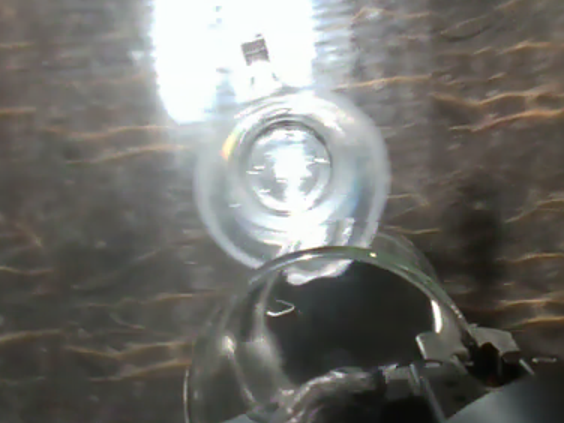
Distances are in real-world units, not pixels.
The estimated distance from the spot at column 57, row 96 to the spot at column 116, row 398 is 205 mm.
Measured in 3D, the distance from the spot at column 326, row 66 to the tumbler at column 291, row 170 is 73 mm.
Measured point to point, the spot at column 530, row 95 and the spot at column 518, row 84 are 11 mm apart.
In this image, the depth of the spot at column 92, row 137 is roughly 457 mm.
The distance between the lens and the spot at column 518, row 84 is 456 mm.
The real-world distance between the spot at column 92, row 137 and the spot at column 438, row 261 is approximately 249 mm.
